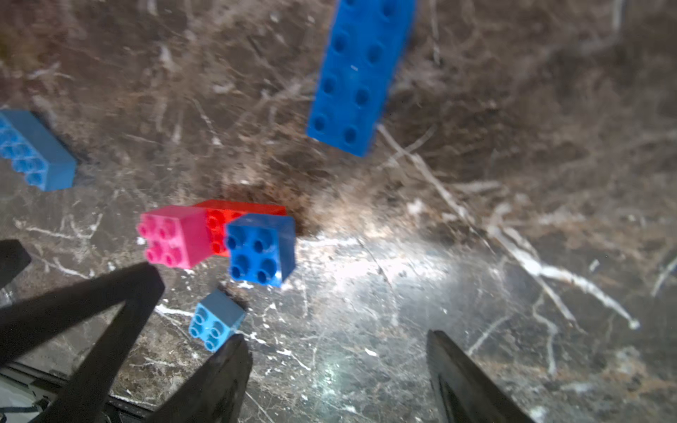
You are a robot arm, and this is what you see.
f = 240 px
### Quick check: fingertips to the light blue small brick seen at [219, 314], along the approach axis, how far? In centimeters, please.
6.8cm.

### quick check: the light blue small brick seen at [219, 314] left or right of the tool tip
Left.

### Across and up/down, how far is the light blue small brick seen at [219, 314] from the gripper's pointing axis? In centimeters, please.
9.3cm to the left; 6.2cm down.

